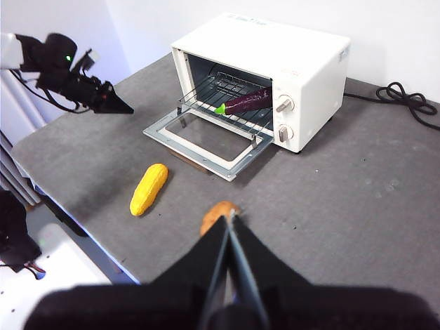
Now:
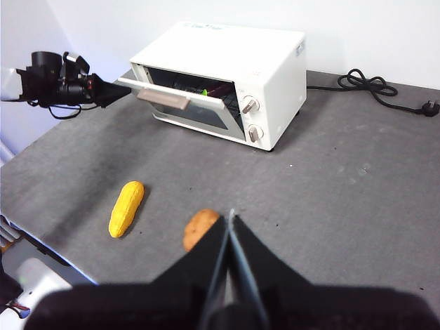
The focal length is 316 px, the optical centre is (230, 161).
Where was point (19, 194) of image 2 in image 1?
[48, 160]
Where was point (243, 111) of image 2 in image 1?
[276, 110]
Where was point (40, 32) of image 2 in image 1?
[85, 7]
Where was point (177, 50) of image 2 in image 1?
[219, 40]
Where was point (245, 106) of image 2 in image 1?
[279, 105]
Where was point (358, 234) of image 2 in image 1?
[378, 249]
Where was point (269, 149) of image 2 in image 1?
[296, 151]
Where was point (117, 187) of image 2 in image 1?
[143, 167]
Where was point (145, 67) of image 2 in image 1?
[185, 53]
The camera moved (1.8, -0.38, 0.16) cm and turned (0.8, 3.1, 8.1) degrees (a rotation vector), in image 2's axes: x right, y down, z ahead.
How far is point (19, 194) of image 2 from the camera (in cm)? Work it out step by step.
In image 1: (48, 160)
Lens distortion: small
With the camera's turn undone = (48, 160) rotated by (-0.8, -3.1, -8.1) degrees = (26, 192)
Disparity in x = 26 - 19 = 7 px, too small to triangulate
Estimated depth ≈ 79.3 cm
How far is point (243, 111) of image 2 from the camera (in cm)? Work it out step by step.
In image 1: (276, 110)
Lens distortion: small
With the camera's turn undone = (276, 110) rotated by (-0.8, -3.1, -8.1) degrees = (251, 110)
Disparity in x = 251 - 243 = 8 px, too small to triangulate
Estimated depth ≈ 64.1 cm
